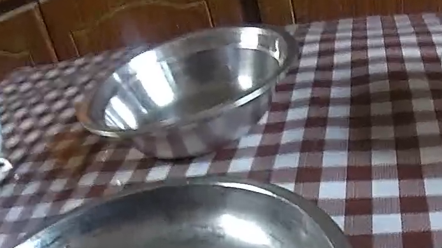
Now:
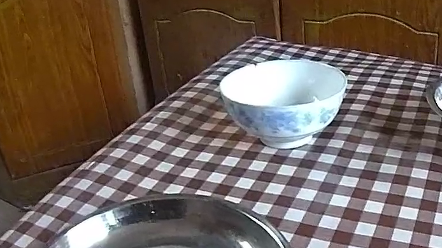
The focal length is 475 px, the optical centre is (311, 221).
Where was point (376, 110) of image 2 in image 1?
[72, 127]
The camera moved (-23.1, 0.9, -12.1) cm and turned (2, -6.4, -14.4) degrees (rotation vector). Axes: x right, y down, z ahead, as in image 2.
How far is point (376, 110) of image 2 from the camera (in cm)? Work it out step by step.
Same point in image 1: (72, 127)
Lens distortion: too large to triangulate
Estimated depth ≈ 54.9 cm
